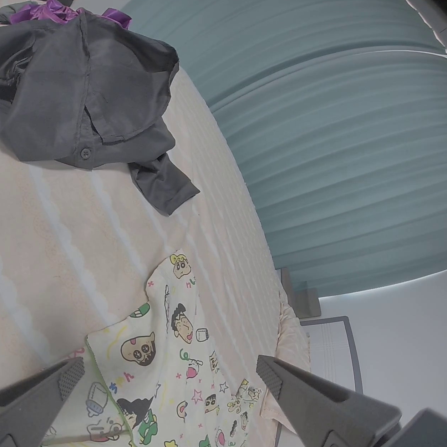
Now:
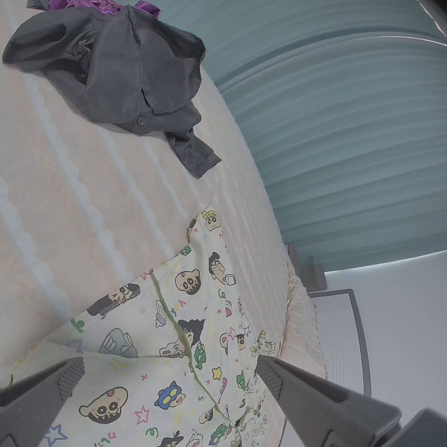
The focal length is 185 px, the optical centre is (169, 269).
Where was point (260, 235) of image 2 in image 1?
[247, 269]
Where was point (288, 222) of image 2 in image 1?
[281, 246]
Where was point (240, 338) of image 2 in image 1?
[210, 398]
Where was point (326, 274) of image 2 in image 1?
[321, 300]
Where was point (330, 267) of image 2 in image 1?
[325, 292]
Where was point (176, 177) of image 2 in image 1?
[134, 218]
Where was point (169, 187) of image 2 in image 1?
[121, 234]
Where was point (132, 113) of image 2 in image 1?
[69, 146]
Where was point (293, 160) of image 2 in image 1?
[286, 183]
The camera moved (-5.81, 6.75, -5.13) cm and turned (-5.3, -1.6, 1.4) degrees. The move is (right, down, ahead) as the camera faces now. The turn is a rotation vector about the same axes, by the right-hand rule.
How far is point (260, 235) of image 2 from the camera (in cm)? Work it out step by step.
Match in image 1: (247, 269)
Lens distortion: too large to triangulate
Depth by eye ≈ 66.9 cm
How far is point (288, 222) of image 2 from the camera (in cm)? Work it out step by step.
Match in image 1: (281, 246)
Lens distortion: too large to triangulate
Depth by eye ≈ 135.9 cm
